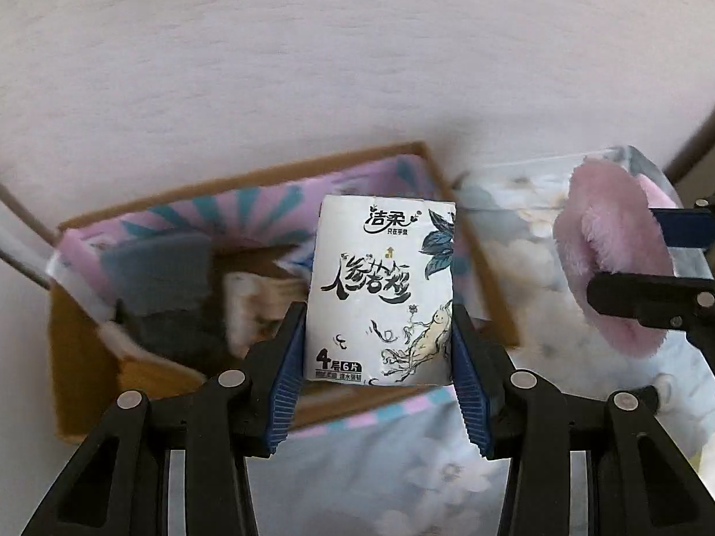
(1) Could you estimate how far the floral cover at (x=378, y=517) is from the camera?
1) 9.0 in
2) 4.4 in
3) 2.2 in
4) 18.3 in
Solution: 1
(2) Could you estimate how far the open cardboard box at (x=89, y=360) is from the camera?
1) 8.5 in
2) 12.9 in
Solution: 1
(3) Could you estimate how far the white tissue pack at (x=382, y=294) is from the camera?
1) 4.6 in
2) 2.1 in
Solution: 1
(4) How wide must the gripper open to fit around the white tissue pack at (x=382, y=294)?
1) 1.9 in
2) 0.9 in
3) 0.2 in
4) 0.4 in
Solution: 1
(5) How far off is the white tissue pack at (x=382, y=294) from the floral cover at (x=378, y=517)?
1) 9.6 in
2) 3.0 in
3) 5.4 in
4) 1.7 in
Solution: 1
